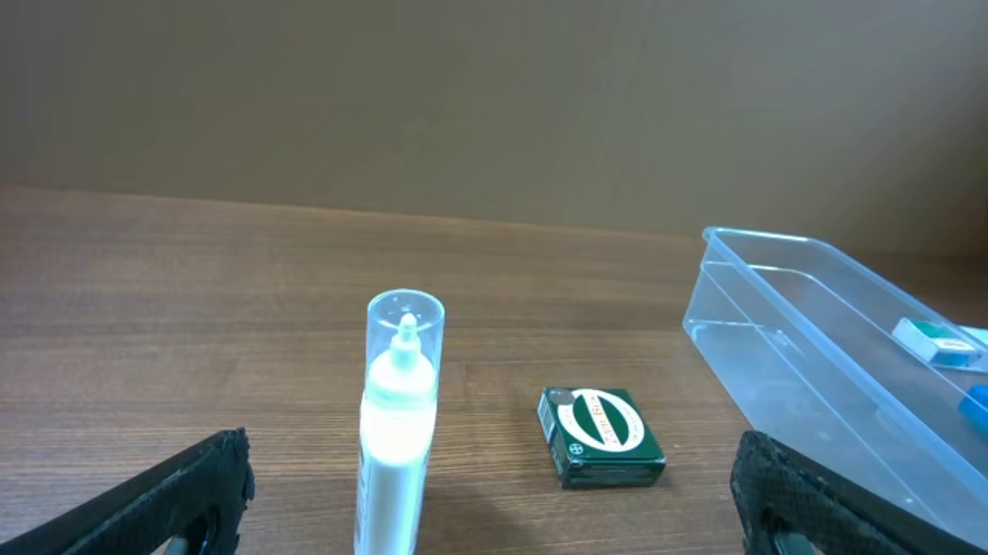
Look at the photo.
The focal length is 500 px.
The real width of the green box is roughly 7 cm.
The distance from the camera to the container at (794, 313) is 33 cm.
